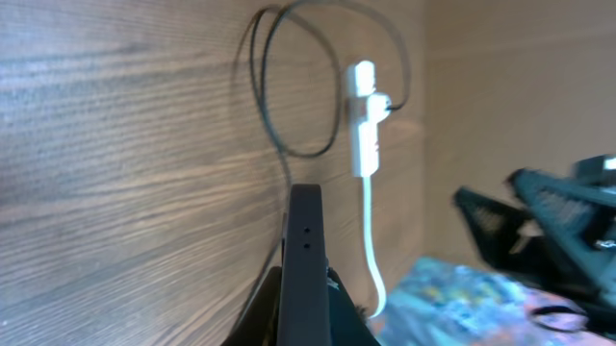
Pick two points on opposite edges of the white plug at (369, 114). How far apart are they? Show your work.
Physical size ≈ 20.9 cm
Edges: (367, 60), (373, 173)
Apparent size = √((373 − 367)² + (173 − 60)²) = 113 px
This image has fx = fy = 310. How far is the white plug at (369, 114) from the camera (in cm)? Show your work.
Depth = focal length × physical size / apparent size = 310 × 20.9 / 113 = 57.3 cm
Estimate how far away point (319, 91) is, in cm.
50.1
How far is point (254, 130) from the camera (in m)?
0.401
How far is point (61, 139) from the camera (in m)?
0.244
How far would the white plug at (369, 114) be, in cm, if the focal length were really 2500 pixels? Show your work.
Depth = focal length × physical size / apparent size = 2500 × 20.9 / 113 = 462.4 cm
